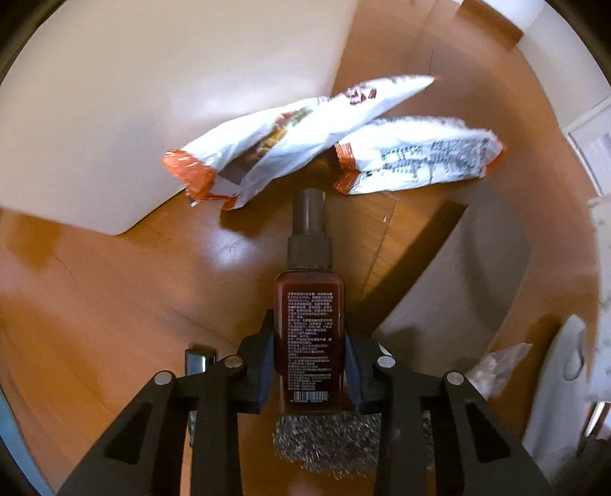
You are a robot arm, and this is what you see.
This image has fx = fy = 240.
How far off is point <379, 226> from whoever took this picture?

Maybe 17.8 cm.

Need to know the nearer one: point <303, 231> or point <202, 289>.

Should be point <303, 231>.

Identify the one closer to the camera: point <310, 235> or point <390, 431>.

Point <390, 431> is in front.

Not the pixel distance, the real one: how far is point <379, 226> from point <314, 372>?

I'd say 12.7 cm.

What's the distance to point <139, 152> from the camera position?

Maybe 10.9 cm.

Can you tell how far point <314, 372> is from the camera?

Roughly 9.0 cm.

From point <202, 289>, how far is point <310, 235>?

roughly 10.5 cm

What is the Euclidean distance between point <303, 231> and point <139, 152>?

Roughly 11.9 cm in a straight line.

